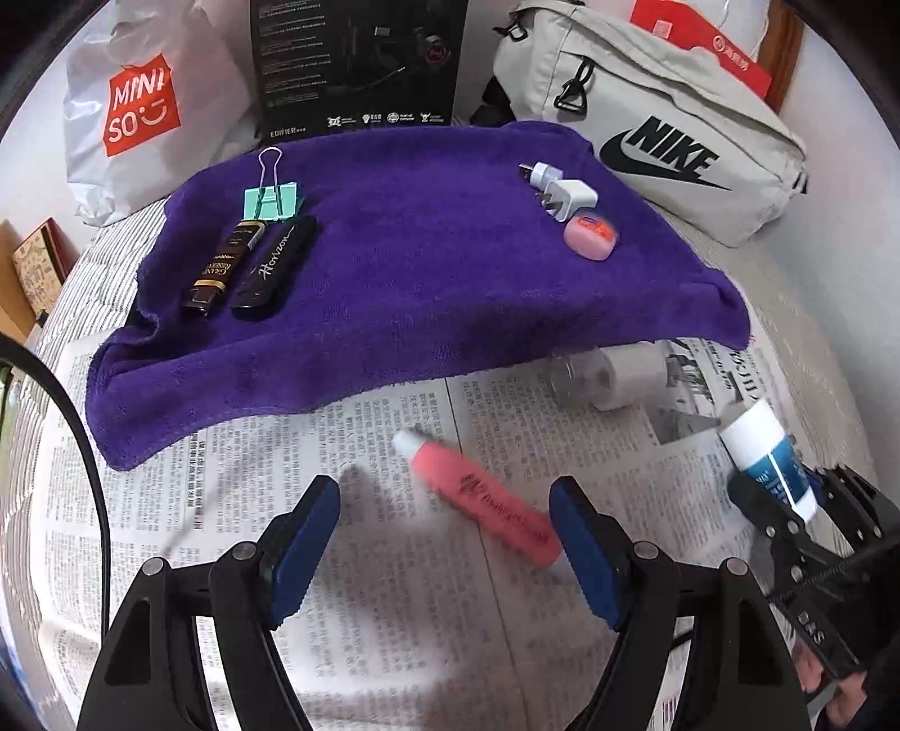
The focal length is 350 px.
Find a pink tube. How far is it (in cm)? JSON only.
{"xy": [484, 501], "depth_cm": 11.6}
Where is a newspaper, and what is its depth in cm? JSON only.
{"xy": [394, 647], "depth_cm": 9.5}
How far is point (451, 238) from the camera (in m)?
0.19
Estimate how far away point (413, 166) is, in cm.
23.3
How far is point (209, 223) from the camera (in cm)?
17.9
